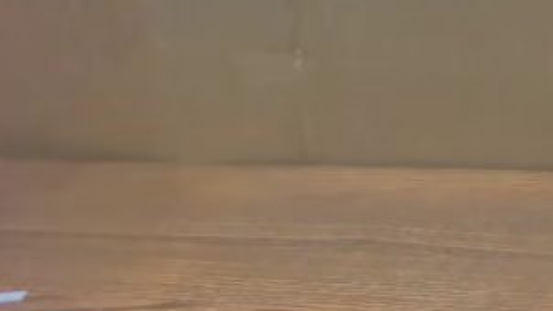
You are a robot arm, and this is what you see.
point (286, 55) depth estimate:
0.606 m.
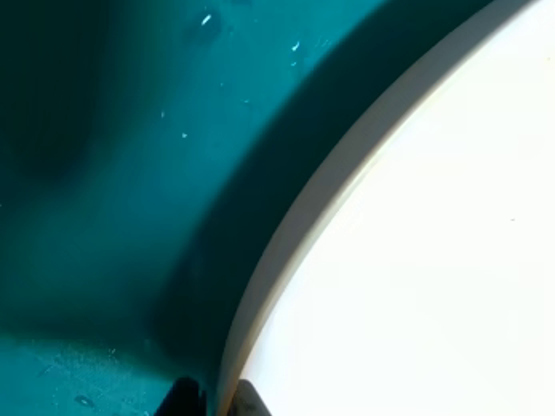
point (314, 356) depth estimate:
0.102 m.
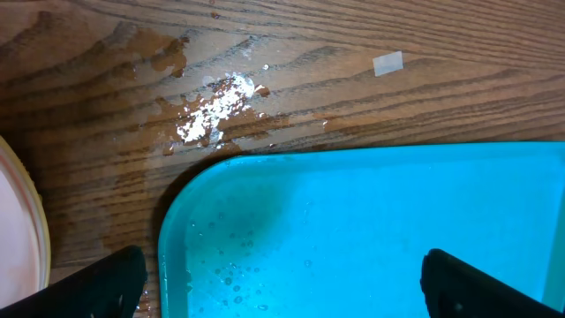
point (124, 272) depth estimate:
0.084 m.
